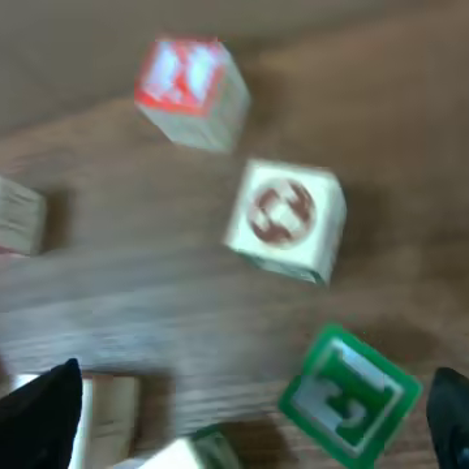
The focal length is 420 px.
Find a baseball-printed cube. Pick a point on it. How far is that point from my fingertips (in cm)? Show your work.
Where the fingertips would meet: pixel (254, 388), depth: about 9.5 cm
Baseball-printed cube: pixel (190, 90), depth: about 16.9 cm
Ahead = object depth - fingertip depth = 16.9 - 9.5 = 7.4 cm
Right of the fingertips: about -2.5 cm
Down from the fingertips: about -9.2 cm
Distance = sqrt(ahead^2 + right^2 + down^2) = sqrt(7.4^2 + (-2.5)^2 + (-9.2)^2) = 12.1 cm
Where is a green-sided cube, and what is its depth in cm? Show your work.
Pixel: (347, 401)
Edge pixels: (304, 369), (395, 432)
Size in the image = sqrt((395 - 304)^2 + (432 - 369)^2) = 111 px
True size: about 3.0 cm
Depth = focal length * true size / size in the image = 420 * 3.0 / 111 = 11.4 cm
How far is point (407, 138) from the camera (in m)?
0.173
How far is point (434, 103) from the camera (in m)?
0.174
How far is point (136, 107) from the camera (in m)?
0.215
